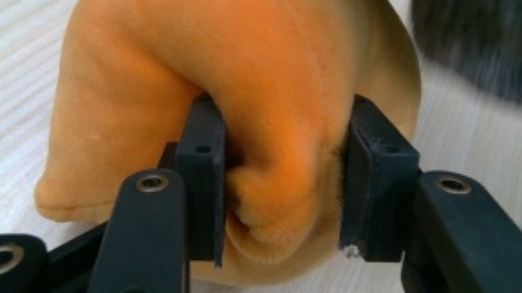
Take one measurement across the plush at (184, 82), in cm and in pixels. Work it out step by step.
Physical size ≈ 7.3 cm
Edges: (66, 34), (343, 146)
Size in the image = √((343 − 66)² + (146 − 34)²) = 299 px
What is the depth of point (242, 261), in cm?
9.4
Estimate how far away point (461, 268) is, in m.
0.05
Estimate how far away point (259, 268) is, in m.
0.10
